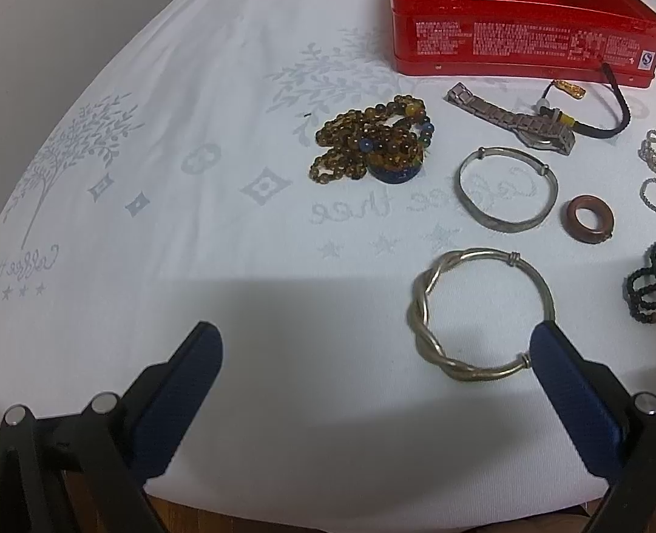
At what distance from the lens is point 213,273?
0.202m

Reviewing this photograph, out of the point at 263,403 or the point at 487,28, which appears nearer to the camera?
the point at 263,403

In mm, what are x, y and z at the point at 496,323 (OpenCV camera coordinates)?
(75, 27, 155)

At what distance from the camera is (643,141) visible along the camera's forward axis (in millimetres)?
186

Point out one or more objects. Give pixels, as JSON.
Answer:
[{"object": "twisted silver bangle", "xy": [482, 314]}]

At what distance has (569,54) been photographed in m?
0.213

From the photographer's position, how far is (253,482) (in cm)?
14.3

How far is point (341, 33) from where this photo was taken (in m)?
0.323

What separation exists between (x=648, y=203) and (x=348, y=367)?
0.199 metres

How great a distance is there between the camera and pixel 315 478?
14.0cm

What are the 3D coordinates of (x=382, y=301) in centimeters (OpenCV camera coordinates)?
(2.5, 1.7, 17.4)

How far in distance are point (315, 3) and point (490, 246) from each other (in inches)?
15.67

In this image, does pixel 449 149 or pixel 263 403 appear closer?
pixel 263 403

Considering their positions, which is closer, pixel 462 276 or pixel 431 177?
pixel 462 276

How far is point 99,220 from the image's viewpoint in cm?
25.0

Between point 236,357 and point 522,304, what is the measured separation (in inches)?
5.43

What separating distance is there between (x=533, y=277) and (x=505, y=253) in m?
0.019

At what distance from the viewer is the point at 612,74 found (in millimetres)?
209
